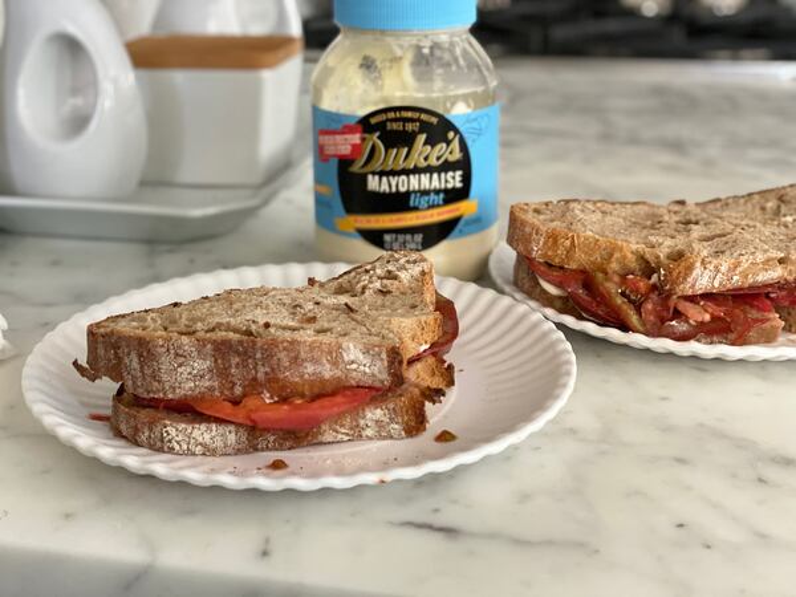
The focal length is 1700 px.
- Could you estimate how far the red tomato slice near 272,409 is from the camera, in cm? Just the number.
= 69
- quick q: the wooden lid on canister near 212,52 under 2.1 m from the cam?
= Yes
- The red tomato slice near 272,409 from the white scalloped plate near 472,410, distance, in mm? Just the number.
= 93
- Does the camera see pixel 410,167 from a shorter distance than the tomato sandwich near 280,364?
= No
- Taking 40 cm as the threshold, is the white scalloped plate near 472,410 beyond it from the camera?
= Yes
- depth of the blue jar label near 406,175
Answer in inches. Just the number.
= 33
